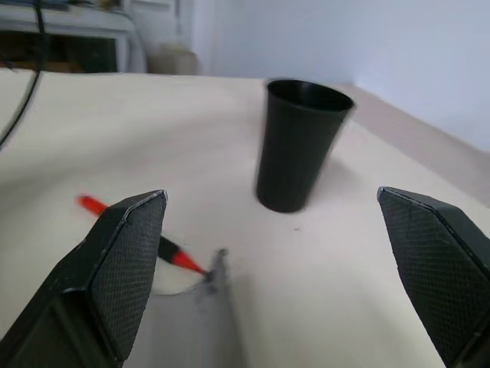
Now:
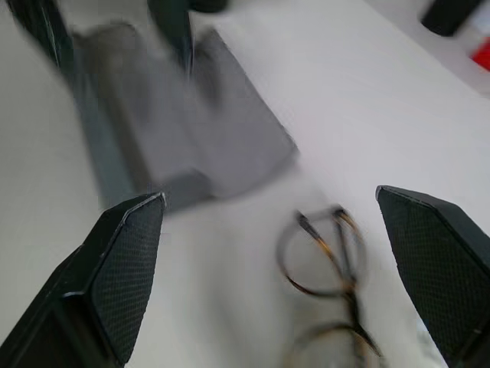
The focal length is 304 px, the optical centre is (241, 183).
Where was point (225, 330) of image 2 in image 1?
out of view
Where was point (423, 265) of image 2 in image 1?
on the gripper
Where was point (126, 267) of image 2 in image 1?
on the gripper
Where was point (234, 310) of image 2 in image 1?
out of view
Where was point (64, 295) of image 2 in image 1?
on the gripper
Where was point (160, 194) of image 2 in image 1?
on the gripper
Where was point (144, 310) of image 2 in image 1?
on the gripper
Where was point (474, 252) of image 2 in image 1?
on the gripper
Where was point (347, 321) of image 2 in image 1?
out of view
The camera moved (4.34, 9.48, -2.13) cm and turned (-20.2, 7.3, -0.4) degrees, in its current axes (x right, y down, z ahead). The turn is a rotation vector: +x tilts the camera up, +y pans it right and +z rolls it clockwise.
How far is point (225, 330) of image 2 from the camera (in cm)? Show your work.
In image 1: out of view, so can't triangulate
Depth ≈ 14.8 cm
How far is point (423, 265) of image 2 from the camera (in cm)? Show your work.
In image 1: it moves with the camera, so can't triangulate
Depth ≈ 7.5 cm
